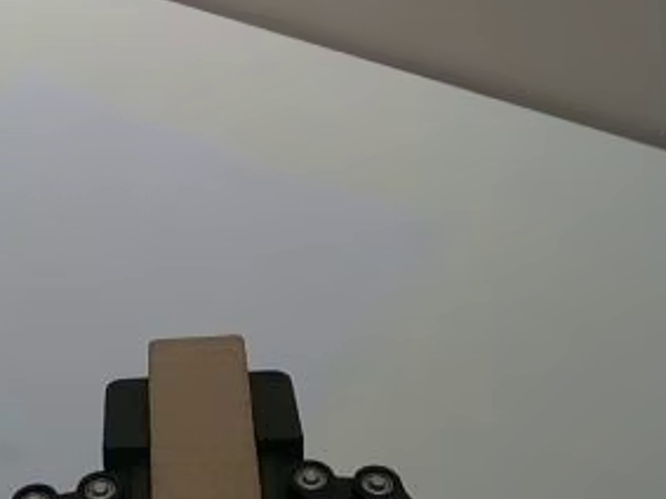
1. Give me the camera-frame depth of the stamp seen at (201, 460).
15.3 cm.
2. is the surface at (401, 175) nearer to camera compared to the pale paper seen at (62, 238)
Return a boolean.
false
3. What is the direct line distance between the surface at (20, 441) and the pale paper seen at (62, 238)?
My estimate is 9.5 cm.
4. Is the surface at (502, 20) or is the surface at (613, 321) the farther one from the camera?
The surface at (502, 20) is the more distant one.
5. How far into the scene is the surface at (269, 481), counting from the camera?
15.4 cm.
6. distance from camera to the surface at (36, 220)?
35.3 cm from the camera.
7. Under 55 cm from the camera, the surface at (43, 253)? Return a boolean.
true
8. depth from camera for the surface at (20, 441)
It's about 27.6 cm away.
